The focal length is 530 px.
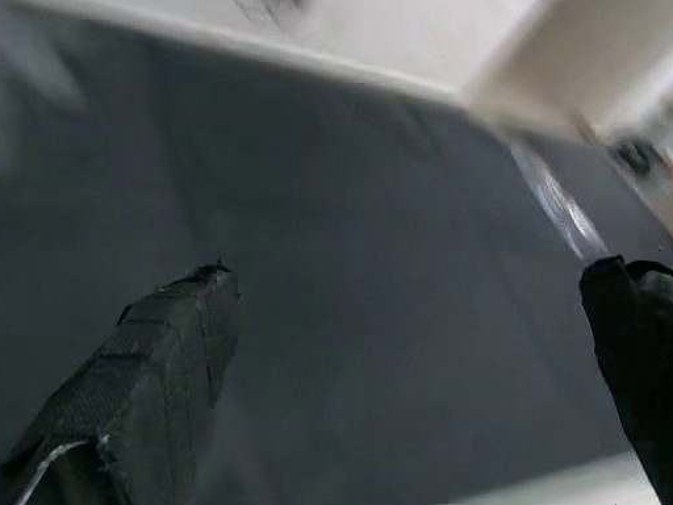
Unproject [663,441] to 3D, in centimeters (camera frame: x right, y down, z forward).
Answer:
(4.7, 2.7, 7.5)

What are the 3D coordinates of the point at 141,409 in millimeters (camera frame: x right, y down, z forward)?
(-23, 19, 66)

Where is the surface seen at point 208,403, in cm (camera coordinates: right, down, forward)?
(-2.1, 2.4, 8.8)

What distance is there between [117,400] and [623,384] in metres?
0.075

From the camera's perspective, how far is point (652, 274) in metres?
0.084

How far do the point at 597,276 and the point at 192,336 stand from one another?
70 millimetres

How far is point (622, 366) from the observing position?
0.085 meters

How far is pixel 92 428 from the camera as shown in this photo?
0.061m

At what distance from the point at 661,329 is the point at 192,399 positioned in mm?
69

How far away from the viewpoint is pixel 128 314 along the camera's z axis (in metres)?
0.079

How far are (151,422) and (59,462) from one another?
12mm

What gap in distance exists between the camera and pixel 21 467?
0.193 feet

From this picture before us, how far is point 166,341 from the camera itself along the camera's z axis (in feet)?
0.238

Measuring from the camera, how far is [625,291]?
0.276 ft

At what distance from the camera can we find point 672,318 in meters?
0.073

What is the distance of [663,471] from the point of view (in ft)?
0.247
